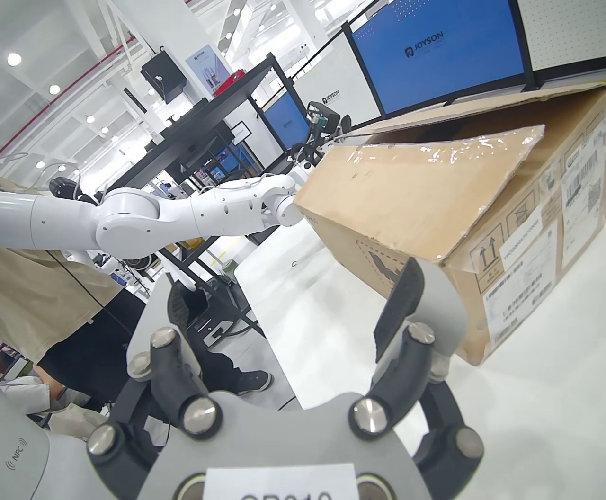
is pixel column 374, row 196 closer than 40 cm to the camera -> Yes
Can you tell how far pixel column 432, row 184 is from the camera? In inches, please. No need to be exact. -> 7 in
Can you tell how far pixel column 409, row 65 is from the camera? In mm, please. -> 2143 mm
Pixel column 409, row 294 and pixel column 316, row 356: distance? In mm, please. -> 298 mm
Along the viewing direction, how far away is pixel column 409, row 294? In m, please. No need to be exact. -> 0.09 m
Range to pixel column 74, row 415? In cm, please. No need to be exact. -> 80 cm
